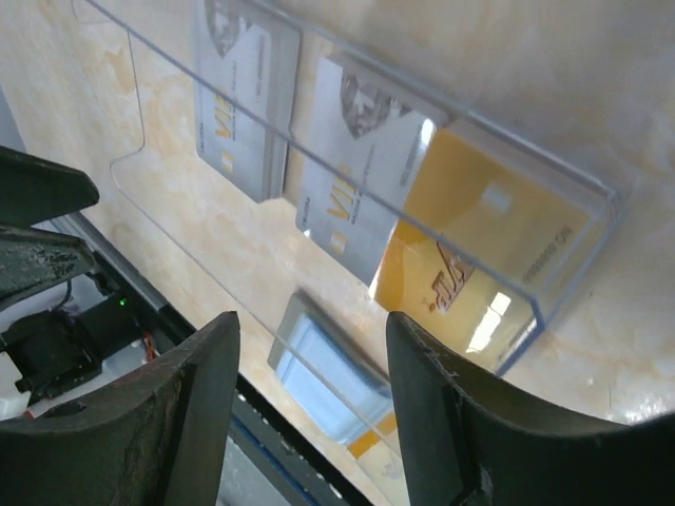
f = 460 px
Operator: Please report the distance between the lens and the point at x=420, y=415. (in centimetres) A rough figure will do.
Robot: 10 centimetres from the camera.
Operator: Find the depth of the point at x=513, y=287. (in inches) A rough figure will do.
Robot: About 6 inches from the camera.
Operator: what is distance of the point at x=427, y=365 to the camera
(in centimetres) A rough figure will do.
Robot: Estimated at 10 centimetres.
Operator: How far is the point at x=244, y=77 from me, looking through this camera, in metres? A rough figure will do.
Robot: About 0.19 metres from the camera.
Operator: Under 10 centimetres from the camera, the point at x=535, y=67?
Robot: no
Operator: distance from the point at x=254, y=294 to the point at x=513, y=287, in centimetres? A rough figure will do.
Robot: They're about 21 centimetres apart.
